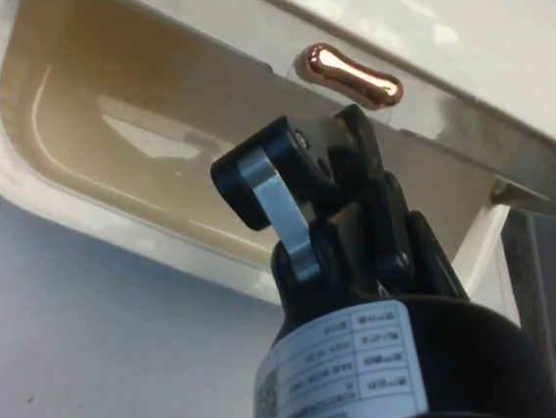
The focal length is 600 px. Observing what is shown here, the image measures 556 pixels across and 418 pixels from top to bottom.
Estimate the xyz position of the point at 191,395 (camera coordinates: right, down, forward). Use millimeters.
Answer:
(-72, 155, 495)

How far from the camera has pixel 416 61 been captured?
25.0 centimetres

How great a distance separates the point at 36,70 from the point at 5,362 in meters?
0.222

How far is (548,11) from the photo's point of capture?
27.5cm

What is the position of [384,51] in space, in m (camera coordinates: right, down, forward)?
(0.044, -0.064, 0.248)

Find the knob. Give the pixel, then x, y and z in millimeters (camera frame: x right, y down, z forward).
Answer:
(354,77), at (32, -56, 256)

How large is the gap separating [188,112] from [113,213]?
0.523 feet

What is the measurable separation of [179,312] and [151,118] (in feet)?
0.519

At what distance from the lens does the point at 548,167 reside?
29.0 cm

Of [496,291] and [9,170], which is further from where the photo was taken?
[496,291]

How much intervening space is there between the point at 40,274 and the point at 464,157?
12.97 inches

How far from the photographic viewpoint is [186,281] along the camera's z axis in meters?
0.490

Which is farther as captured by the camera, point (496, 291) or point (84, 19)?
point (496, 291)

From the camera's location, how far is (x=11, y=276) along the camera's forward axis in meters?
0.456

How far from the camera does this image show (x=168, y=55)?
0.470 metres

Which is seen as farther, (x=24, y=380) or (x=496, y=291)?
(x=496, y=291)

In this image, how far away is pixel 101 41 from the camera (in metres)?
0.457

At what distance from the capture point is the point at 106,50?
459mm
